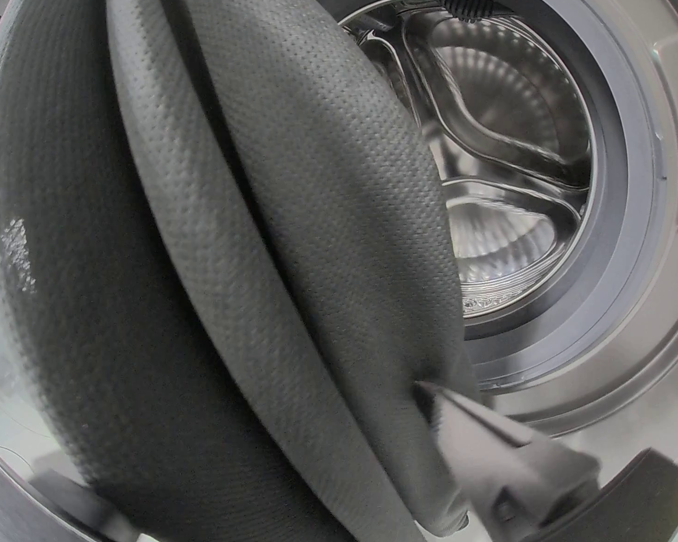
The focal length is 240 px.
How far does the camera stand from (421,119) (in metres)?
0.336

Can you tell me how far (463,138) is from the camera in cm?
32.1

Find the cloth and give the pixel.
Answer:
(218, 259)

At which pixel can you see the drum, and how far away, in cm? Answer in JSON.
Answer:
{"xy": [506, 185], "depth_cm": 33.1}

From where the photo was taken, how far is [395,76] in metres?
0.332

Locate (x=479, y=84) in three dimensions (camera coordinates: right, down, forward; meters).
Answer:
(0.219, -0.274, 0.278)

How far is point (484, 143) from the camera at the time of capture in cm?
31.3

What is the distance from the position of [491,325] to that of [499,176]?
0.868 ft

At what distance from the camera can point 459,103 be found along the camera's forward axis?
0.301 m

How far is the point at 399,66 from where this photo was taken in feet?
1.058

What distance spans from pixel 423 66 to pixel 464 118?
0.109 metres

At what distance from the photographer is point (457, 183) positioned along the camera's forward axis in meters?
0.366

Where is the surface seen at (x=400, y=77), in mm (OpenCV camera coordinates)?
(111, -319, 329)

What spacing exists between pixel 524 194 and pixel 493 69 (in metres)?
0.196

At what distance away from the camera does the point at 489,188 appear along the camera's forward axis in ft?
1.134
